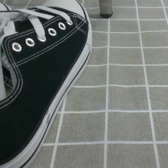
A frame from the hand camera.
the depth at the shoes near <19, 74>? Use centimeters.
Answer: 23.8 cm.
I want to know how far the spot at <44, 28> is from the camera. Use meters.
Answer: About 0.287 m.
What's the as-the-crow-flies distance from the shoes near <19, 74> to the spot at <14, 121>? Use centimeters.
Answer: Just about 4.4 cm.
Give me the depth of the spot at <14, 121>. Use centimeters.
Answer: Roughly 21.7 cm.
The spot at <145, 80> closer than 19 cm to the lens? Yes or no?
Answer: No.
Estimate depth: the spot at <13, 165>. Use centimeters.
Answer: 22.7 cm from the camera.
